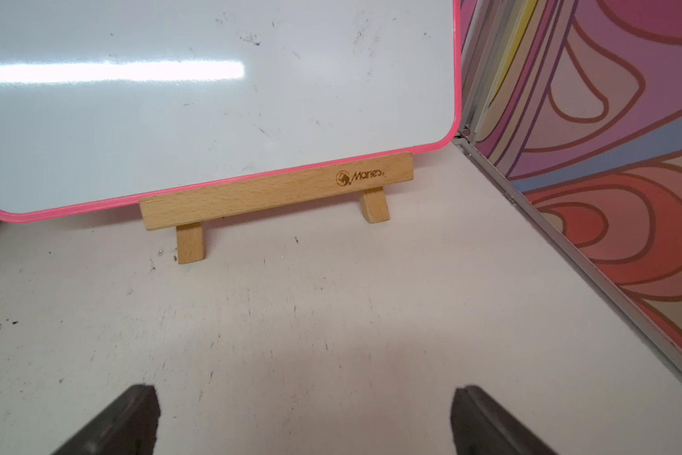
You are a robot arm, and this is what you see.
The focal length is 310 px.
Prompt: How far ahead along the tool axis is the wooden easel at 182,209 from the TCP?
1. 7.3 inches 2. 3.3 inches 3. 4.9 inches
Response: 3

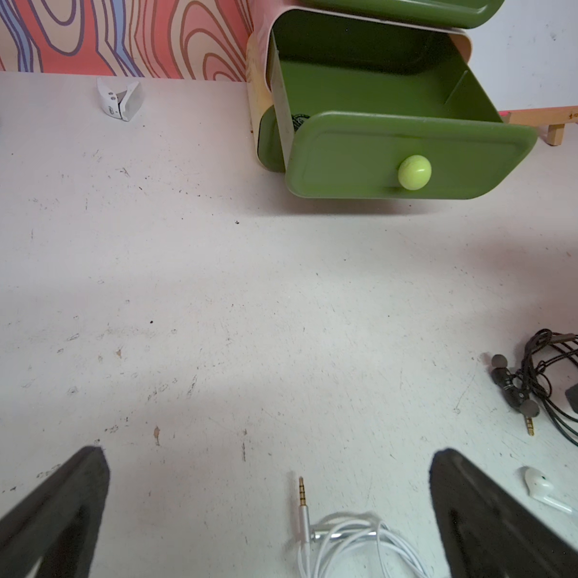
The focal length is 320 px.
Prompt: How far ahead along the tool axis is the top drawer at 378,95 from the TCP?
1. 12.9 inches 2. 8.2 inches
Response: 1

